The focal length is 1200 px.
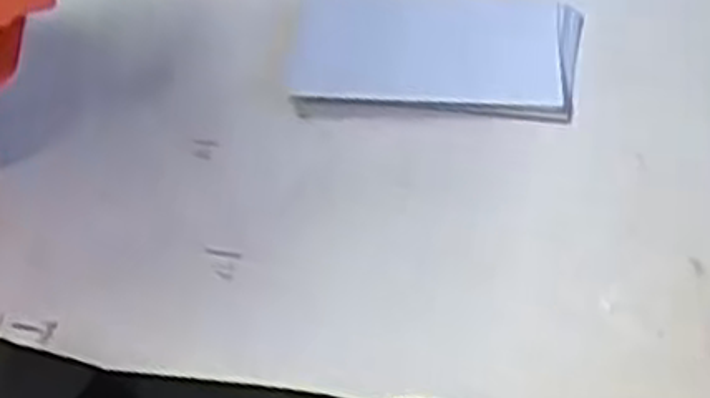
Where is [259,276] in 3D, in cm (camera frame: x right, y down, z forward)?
(-3.3, 2.7, 42.3)

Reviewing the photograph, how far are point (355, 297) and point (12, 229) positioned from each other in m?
0.129

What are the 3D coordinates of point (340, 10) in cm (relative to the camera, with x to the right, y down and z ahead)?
(-0.6, -8.3, 53.4)

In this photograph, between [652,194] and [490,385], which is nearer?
[490,385]

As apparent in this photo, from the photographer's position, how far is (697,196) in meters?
0.448

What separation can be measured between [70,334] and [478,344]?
0.445 feet

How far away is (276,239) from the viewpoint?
43.3 centimetres

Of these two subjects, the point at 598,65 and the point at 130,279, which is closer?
the point at 130,279

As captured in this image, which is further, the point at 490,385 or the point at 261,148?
the point at 261,148

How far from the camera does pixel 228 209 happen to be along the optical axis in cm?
44.8

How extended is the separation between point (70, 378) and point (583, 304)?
169 millimetres

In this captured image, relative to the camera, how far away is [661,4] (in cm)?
55.6

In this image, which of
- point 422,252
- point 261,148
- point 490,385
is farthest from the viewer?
point 261,148

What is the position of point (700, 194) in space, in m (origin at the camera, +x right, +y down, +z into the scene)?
(0.131, -0.002, 0.449)

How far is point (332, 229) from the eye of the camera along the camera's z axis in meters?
0.434

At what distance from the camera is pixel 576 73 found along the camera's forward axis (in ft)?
1.651

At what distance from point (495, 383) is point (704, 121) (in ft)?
0.548

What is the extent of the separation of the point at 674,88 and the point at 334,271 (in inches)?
7.18

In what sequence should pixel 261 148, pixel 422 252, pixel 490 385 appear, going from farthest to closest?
pixel 261 148
pixel 422 252
pixel 490 385

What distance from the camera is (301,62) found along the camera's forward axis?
51.6 cm

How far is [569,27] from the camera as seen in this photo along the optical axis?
1.727 feet

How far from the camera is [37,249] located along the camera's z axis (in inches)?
17.14

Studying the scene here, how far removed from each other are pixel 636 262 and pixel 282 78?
0.561 feet
